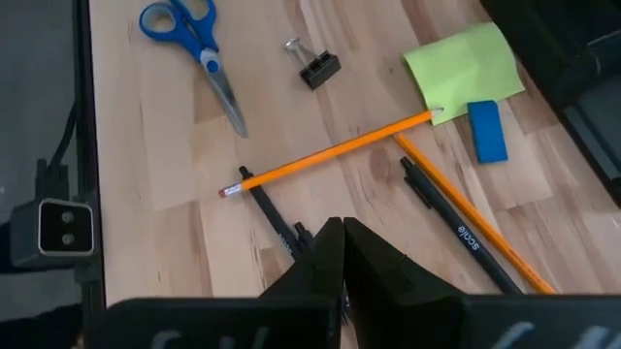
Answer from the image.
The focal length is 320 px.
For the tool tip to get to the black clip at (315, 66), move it 1 centimetre left, 5 centimetres up and 20 centimetres forward.
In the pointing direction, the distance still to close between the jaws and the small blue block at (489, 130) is 14 centimetres.
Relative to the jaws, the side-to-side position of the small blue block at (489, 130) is 12 centimetres right.
